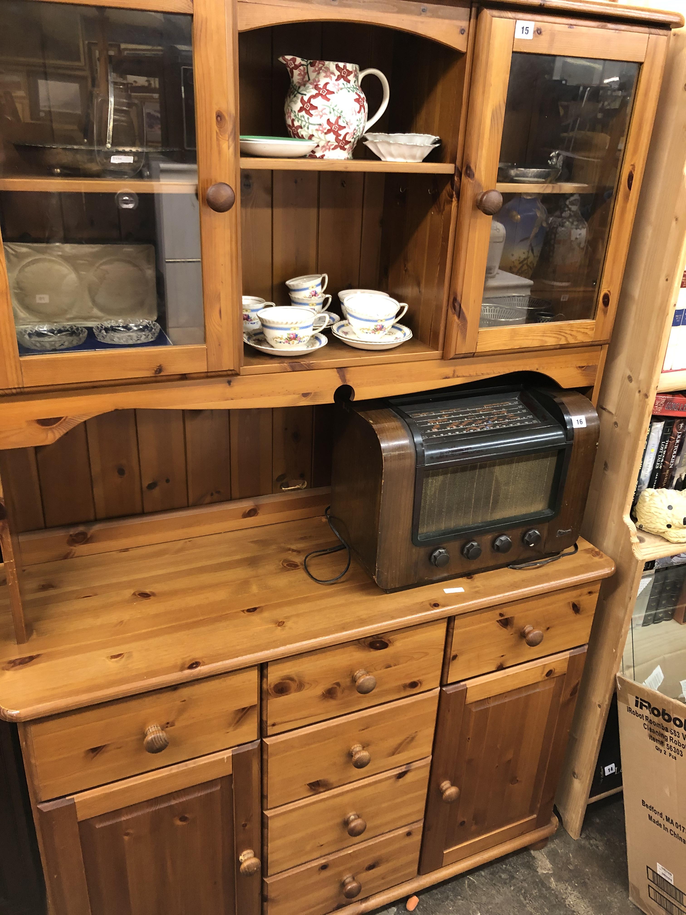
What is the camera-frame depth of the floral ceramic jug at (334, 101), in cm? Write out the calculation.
Opposite edges: (284, 105), (387, 105)
Real size parallel to the image plane ≈ 17.1 cm
Size in pixels = 387 - 284 = 103 px
Focal length ≈ 710 px
Depth = focal length × real size / size in pixels = 710 × 17.1 / 103 = 117.9 cm
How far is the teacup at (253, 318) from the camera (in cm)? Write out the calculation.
Opposite edges: (250, 295), (250, 331)
Real size parallel to the image plane ≈ 6.6 cm
Size in pixels = 331 - 295 = 36 px
Depth = focal length × real size / size in pixels = 710 × 6.6 / 36 = 130.2 cm
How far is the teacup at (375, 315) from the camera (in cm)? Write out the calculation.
Opposite edges: (342, 305), (408, 305)
Real size parallel to the image plane ≈ 11.7 cm
Size in pixels = 408 - 342 = 66 px
Depth = focal length × real size / size in pixels = 710 × 11.7 / 66 = 125.9 cm
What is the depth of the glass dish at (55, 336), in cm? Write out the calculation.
Opposite edges: (16, 336), (86, 336)
Real size parallel to the image plane ≈ 10.1 cm
Size in pixels = 86 - 16 = 70 px
Depth = focal length × real size / size in pixels = 710 × 10.1 / 70 = 102.4 cm
